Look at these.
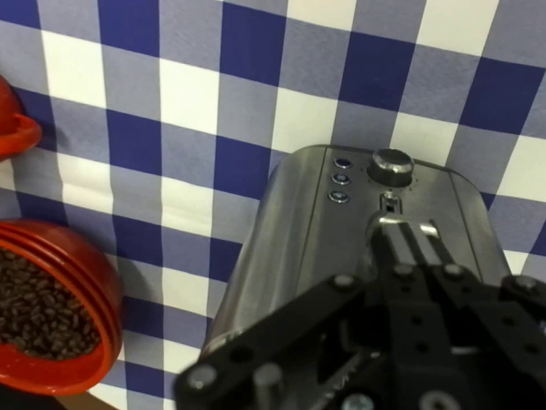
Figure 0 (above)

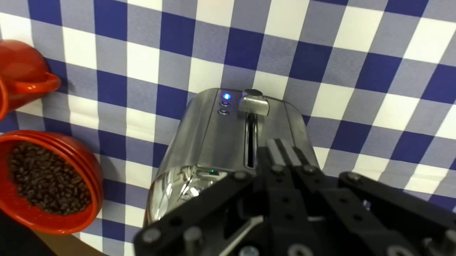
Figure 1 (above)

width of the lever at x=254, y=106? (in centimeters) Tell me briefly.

Edge to edge, the lever at x=254, y=106 spans 3.0cm.

